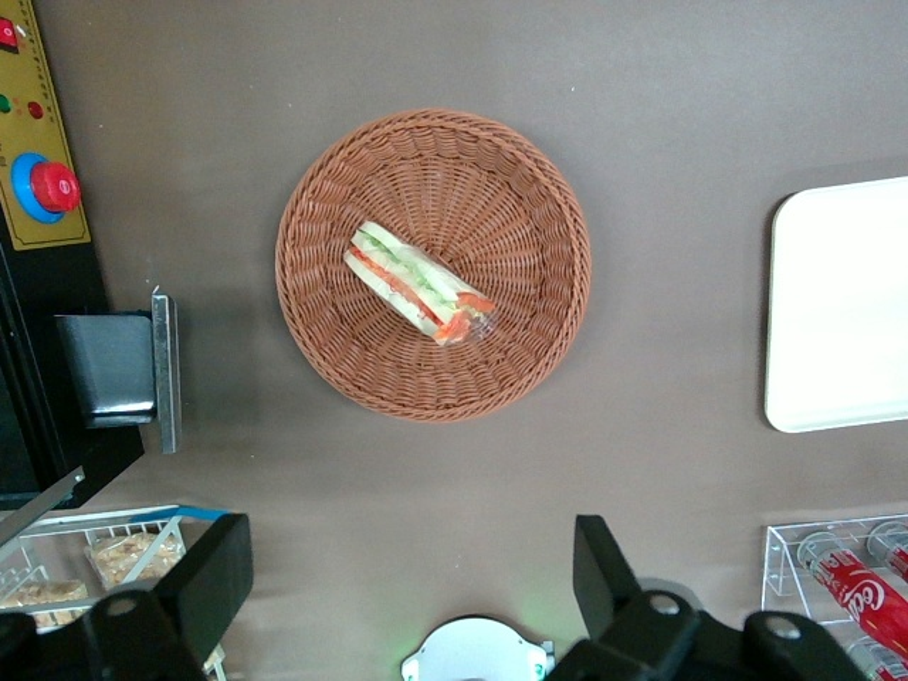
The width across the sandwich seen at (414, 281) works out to 53 millimeters.
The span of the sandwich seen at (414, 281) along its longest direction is 156 millimeters.
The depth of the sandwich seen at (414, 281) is 470 millimeters.
